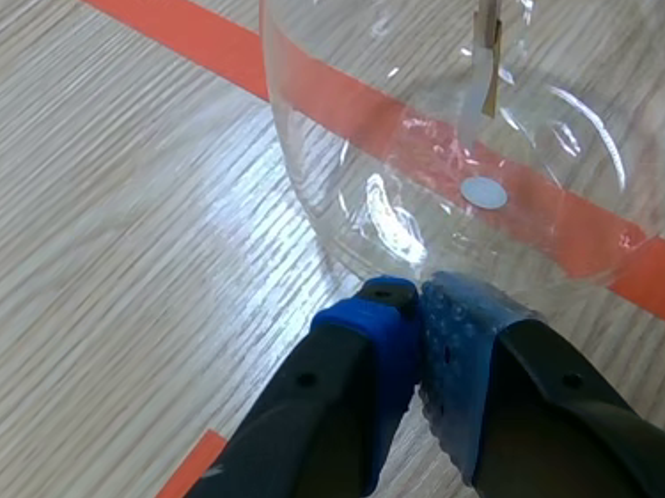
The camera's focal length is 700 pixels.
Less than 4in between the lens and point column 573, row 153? no
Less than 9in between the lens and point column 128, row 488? yes
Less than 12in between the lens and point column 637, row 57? yes
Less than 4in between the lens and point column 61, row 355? no
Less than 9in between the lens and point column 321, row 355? yes
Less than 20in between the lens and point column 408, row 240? yes
